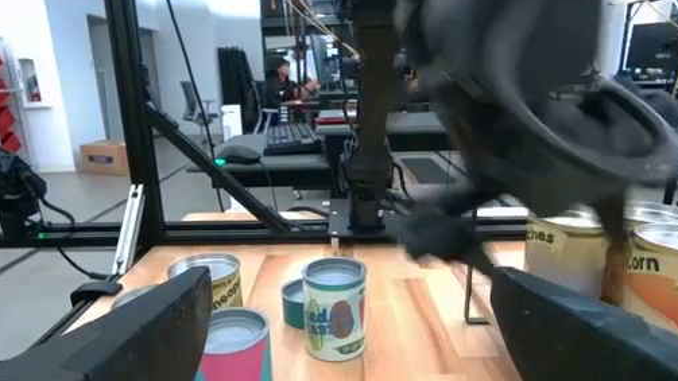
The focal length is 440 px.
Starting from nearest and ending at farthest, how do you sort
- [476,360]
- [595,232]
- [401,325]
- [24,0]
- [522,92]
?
[522,92] → [595,232] → [476,360] → [401,325] → [24,0]

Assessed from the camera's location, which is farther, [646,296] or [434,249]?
[646,296]

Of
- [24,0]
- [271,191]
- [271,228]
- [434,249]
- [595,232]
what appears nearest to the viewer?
[434,249]

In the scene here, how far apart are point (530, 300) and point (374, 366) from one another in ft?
1.148

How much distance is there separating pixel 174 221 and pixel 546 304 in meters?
0.793

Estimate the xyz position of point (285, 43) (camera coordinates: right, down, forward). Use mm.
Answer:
(-581, -1561, 4678)

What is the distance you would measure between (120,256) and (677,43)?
4780 millimetres

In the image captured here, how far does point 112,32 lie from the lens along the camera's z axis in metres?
0.639

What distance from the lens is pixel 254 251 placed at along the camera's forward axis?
69.1 centimetres

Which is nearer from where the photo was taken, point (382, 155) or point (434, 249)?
point (434, 249)

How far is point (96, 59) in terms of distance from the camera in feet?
16.877

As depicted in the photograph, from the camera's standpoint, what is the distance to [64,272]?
8.294 feet

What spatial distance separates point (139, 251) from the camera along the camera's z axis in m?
0.685

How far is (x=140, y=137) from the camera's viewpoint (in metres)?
0.673

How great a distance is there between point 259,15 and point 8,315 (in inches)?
146.70

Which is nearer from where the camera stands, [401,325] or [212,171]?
[401,325]

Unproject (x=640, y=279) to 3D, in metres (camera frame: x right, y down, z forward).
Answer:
(0.228, 0.068, 0.336)

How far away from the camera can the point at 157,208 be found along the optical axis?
708 millimetres

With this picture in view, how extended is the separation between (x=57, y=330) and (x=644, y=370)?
0.565m

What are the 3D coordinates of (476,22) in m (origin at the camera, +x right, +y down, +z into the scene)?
(0.055, -0.068, 0.181)

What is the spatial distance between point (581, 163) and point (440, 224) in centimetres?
9.6

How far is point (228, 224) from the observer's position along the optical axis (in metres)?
0.767

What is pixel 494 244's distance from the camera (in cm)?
70.2
